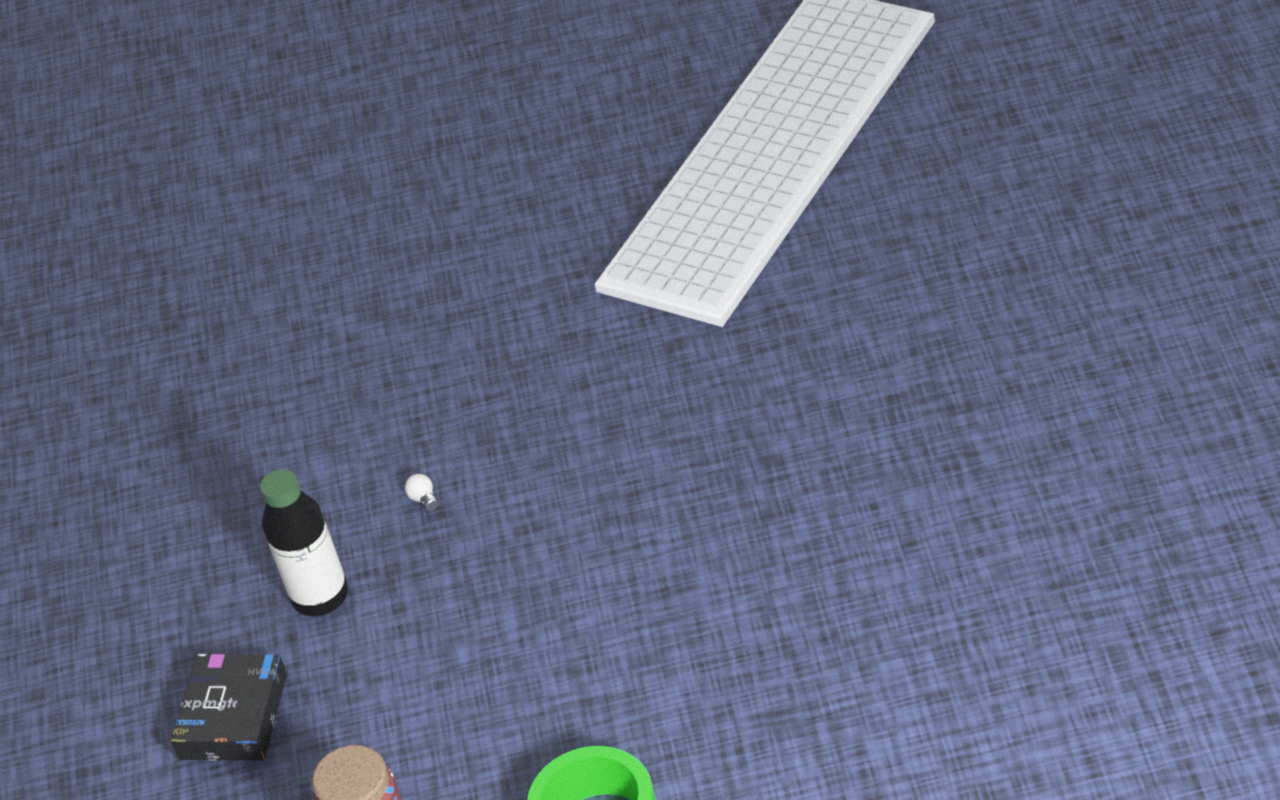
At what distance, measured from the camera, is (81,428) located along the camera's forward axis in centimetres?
286.6

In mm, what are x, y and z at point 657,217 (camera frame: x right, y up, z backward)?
(16, 166, -2906)

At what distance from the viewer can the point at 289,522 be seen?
2588mm

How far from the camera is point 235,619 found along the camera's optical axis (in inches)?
105.35

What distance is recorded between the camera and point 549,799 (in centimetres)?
245.3

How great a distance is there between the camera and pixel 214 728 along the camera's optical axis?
2.563 meters

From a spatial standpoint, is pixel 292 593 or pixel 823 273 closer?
pixel 292 593

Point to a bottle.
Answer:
(301, 546)

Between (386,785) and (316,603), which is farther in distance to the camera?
(316,603)

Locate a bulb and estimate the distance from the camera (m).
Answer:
(421, 491), 2.716 m

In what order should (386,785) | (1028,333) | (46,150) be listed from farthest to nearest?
(46,150)
(1028,333)
(386,785)

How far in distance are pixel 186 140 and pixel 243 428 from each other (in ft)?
1.353

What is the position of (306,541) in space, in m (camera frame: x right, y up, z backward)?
(-0.272, -0.115, -2.600)

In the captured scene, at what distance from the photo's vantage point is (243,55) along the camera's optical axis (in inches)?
125.89

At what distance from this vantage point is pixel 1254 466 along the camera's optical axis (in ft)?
8.546

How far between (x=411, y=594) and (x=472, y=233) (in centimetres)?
43.5

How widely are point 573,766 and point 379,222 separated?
0.724 m

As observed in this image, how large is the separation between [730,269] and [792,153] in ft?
0.511

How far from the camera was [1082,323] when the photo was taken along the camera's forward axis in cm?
274.8
